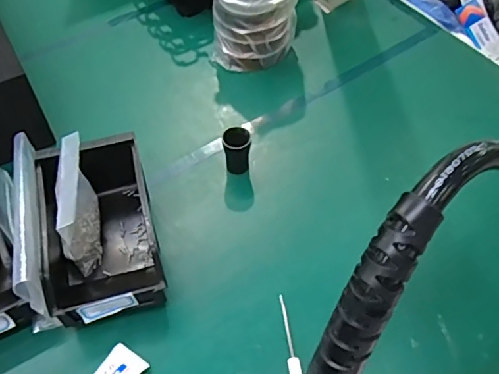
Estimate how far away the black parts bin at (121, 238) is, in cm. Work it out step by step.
Endpoints: (54, 147), (89, 323)
True size: about 18.0 cm
Size in the image = sqrt((89 - 54)^2 + (323 - 147)^2) = 179 px
Focal length: about 500 px
Distance = focal length * true size / size in the image = 500 * 18.0 / 179 = 50.3 cm
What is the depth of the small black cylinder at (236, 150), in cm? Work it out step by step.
Endpoints: (236, 126), (236, 175)
True size: about 5.4 cm
Size in the image = 175 - 126 = 49 px
Distance = focal length * true size / size in the image = 500 * 5.4 / 49 = 55.1 cm
